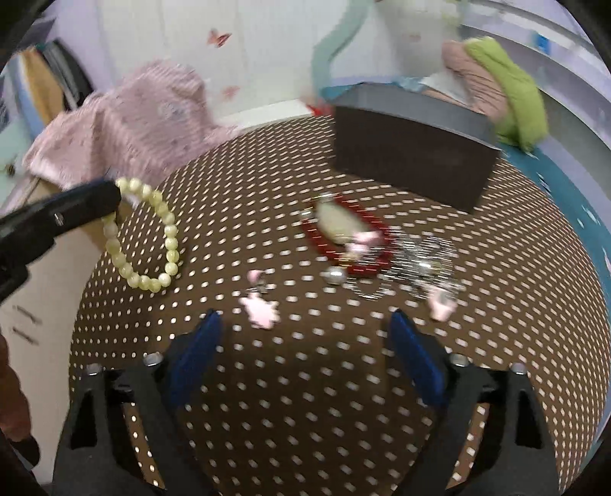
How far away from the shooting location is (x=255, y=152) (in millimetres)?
256

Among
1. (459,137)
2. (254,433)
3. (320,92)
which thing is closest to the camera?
(254,433)

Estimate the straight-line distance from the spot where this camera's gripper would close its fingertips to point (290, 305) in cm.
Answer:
1.7

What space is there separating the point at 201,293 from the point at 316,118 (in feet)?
0.899

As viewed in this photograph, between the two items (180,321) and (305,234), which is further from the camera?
(305,234)

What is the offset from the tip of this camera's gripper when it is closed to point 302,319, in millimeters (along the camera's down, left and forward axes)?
(6, 3, 8)

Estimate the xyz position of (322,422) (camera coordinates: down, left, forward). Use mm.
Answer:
(92, -9, 99)

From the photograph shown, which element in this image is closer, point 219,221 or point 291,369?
point 291,369

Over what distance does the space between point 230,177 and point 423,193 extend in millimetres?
189

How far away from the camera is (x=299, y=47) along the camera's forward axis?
0.955 m

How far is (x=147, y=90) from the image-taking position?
0.566 m

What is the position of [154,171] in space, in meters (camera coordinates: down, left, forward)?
(-0.231, 0.452, 0.575)

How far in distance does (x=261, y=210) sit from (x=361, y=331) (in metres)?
0.126

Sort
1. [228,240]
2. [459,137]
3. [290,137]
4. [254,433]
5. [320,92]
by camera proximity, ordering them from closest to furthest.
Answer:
[254,433] → [459,137] → [228,240] → [290,137] → [320,92]

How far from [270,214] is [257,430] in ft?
0.517

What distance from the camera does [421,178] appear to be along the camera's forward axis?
17.0 centimetres

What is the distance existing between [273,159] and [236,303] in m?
0.163

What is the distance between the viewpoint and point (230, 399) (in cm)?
10.9

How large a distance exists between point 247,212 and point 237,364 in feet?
0.403

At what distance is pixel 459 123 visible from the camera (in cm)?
18.1

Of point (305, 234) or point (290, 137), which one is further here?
point (290, 137)

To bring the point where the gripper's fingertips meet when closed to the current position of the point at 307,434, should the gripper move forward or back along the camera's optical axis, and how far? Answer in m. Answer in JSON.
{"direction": "back", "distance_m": 0.034}

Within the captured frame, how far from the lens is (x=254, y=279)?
0.156 m

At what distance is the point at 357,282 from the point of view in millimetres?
148

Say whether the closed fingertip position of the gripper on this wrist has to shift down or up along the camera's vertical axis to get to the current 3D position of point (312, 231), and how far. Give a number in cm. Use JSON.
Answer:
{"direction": "up", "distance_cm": 4.9}

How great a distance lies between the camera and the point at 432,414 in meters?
0.092

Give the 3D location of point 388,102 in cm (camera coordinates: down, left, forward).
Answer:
(-15.5, -8.8, 20.6)
